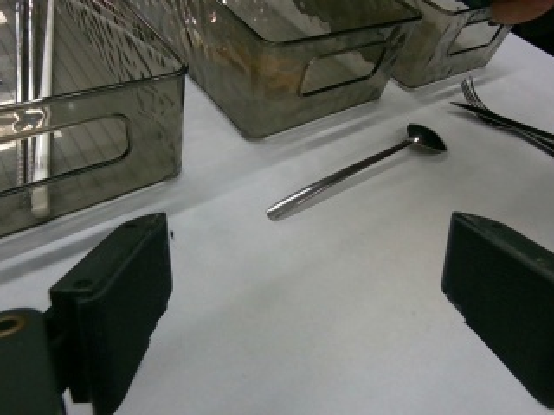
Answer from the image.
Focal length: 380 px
**Question:** need distance the metal spoon seen at 354,172 to point 232,172
[A] 5 centimeters
[B] 9 centimeters
[C] 15 centimeters
[D] 26 centimeters
**Answer:** [B] 9 centimeters

**Question:** depth of the metal spoon seen at 354,172
[A] 54 centimeters
[B] 27 centimeters
**Answer:** [B] 27 centimeters

**Question:** Estimate how far point 253,128 lies from point 142,114 in the physical scene.
[A] 9 centimeters
[B] 19 centimeters
**Answer:** [A] 9 centimeters

**Question:** Please report the distance between the lens and point 203,70.
[A] 8 centimeters
[B] 15 centimeters
[C] 28 centimeters
[D] 55 centimeters
**Answer:** [C] 28 centimeters

**Question:** Next: point 75,180 or point 253,128, which is closer to the camera?
[A] point 75,180
[B] point 253,128
**Answer:** [A] point 75,180

**Question:** Depth reading at point 232,172?
[A] 25 centimeters
[B] 13 centimeters
**Answer:** [A] 25 centimeters

**Question:** Is point 284,116 further away from the camera than point 142,114?
[A] No
[B] Yes
**Answer:** [B] Yes

**Question:** Estimate the camera's range to point 388,128.
[A] 13 centimeters
[B] 32 centimeters
[C] 21 centimeters
**Answer:** [B] 32 centimeters

